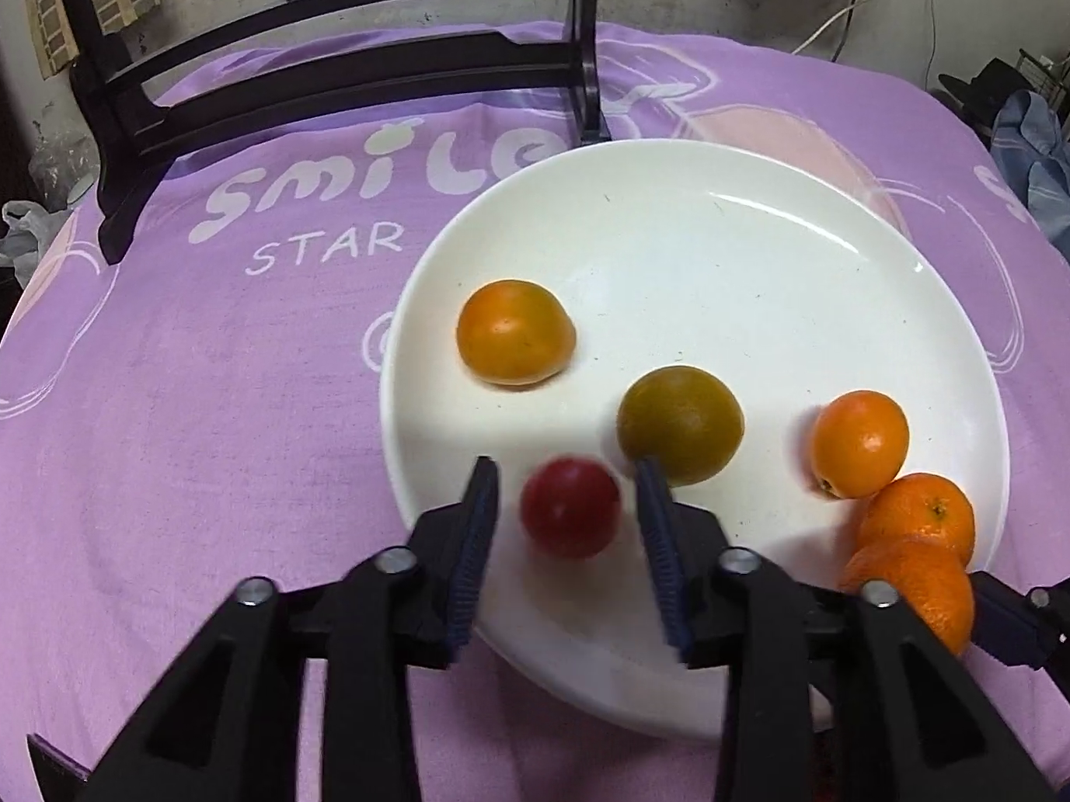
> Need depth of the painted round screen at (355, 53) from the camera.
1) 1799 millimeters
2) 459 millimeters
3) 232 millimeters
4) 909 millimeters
3
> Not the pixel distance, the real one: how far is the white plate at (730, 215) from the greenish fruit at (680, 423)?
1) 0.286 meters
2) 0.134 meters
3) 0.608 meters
2
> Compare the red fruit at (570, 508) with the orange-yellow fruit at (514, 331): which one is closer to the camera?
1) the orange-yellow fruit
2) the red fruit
2
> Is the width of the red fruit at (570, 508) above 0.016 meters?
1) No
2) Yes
2
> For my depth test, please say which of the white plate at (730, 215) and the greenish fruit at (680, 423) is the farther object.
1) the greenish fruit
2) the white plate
2
